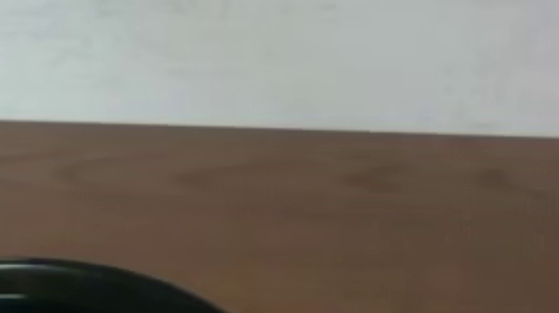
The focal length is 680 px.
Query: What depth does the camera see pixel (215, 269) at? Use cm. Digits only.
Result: 43.3
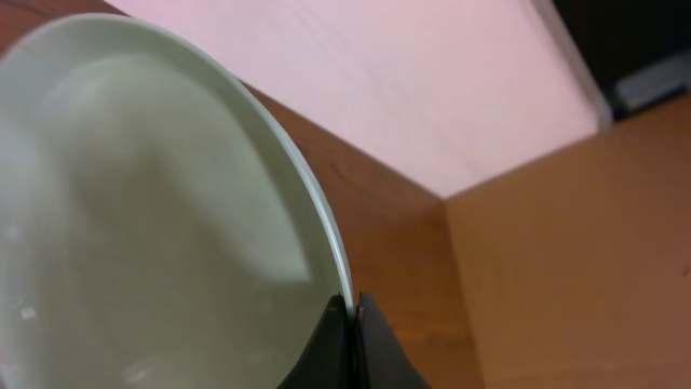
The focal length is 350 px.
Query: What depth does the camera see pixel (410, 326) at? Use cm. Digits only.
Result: 59.7
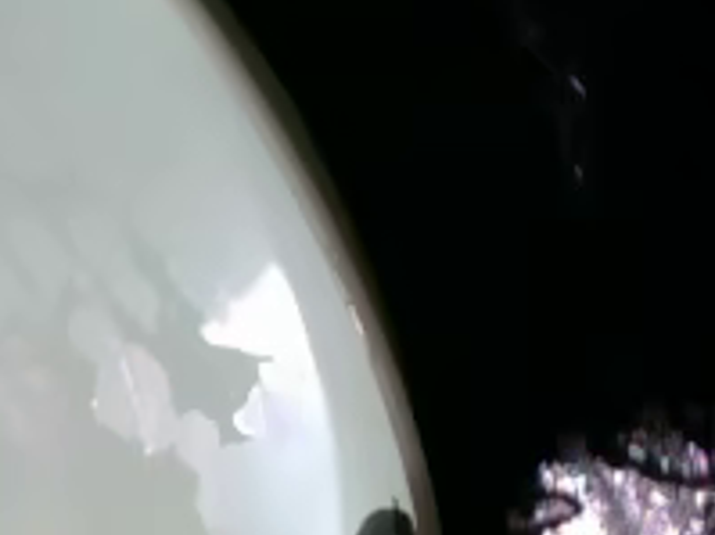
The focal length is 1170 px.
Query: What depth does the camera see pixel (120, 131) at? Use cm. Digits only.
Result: 10.7
